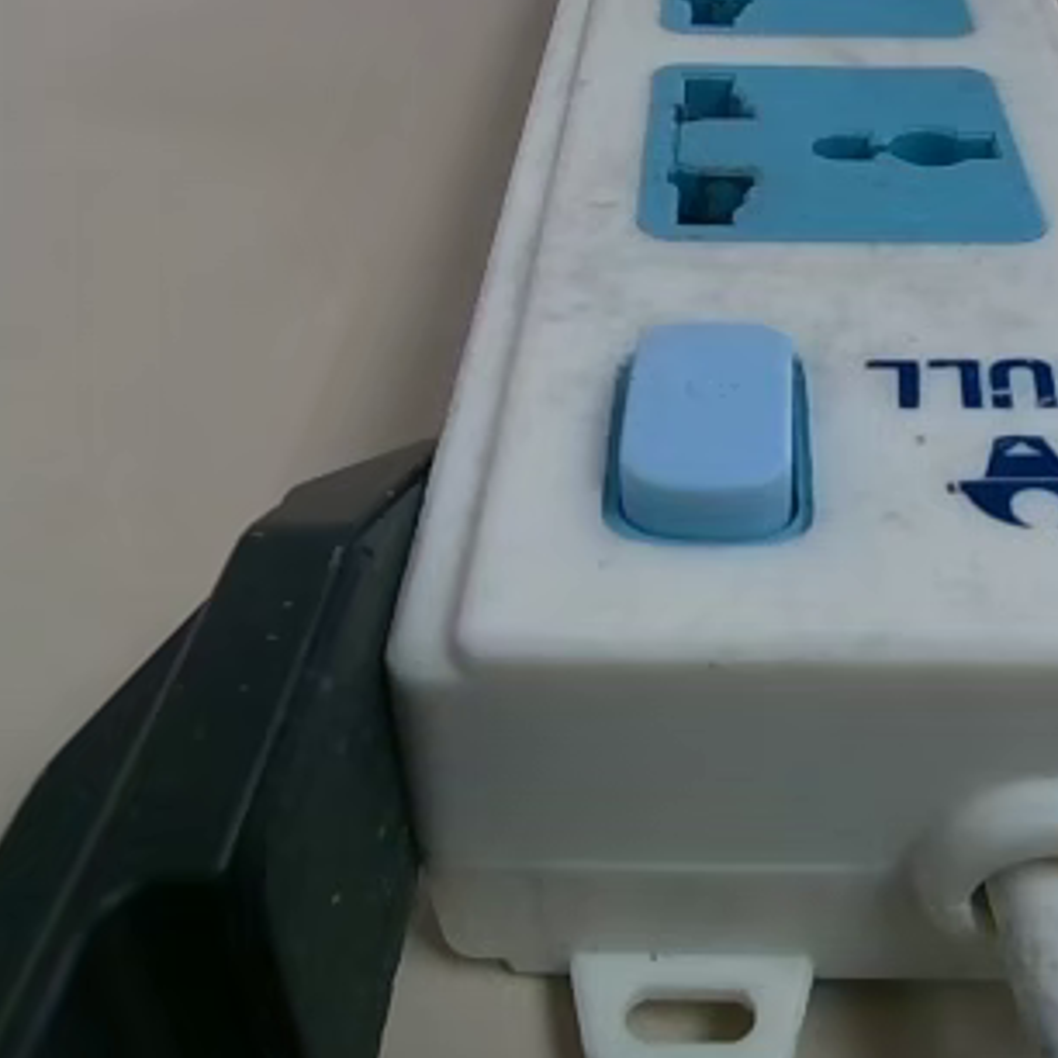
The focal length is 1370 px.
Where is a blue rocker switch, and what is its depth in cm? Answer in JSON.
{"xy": [713, 440], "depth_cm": 8.3}
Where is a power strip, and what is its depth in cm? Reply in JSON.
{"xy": [866, 568], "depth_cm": 7.9}
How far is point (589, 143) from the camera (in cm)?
12.3
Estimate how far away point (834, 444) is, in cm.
8.8
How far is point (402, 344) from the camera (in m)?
0.149
